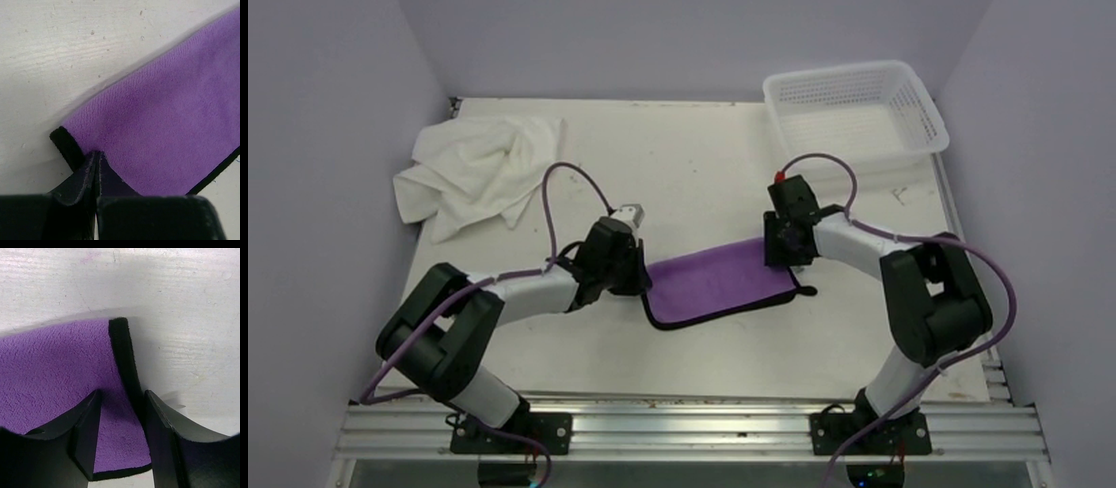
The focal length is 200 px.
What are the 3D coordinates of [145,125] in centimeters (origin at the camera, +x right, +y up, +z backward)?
(2.2, -0.5, -17.4)

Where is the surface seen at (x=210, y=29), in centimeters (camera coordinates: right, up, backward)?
(8.5, 8.5, -18.7)

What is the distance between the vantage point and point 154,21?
0.160 meters

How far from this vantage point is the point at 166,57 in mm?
169

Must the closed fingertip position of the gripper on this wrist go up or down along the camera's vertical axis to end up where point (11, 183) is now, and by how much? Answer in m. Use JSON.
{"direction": "down", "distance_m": 0.019}

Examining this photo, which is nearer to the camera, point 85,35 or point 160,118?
point 85,35

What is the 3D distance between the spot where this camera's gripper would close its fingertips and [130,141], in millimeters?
35

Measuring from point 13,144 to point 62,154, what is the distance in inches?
1.31

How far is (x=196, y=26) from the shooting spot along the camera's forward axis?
7.10 inches

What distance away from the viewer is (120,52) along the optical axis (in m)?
0.151

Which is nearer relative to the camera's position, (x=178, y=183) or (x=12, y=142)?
(x=12, y=142)

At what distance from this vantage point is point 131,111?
16.4 centimetres

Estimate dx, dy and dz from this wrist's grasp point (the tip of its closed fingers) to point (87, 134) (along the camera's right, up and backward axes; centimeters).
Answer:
(-0.8, 1.5, -0.1)

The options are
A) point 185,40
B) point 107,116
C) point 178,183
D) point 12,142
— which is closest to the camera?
point 12,142

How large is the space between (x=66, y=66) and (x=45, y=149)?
0.061 metres

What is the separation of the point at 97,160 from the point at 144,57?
93 mm

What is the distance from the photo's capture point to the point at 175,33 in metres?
0.171

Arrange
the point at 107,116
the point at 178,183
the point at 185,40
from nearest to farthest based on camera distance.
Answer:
the point at 107,116 → the point at 185,40 → the point at 178,183

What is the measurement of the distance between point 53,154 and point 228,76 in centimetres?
19.4

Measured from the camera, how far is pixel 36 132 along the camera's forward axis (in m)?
0.133

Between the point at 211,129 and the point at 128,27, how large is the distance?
0.454 feet

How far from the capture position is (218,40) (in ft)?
0.650

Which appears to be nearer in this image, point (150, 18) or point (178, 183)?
point (150, 18)

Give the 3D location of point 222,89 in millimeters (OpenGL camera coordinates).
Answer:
(109, 32, -213)

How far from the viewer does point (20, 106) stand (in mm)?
126

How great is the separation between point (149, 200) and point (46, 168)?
0.408 ft

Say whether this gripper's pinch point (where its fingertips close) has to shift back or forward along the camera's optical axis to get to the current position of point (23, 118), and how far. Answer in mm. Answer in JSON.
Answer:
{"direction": "back", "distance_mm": 19}
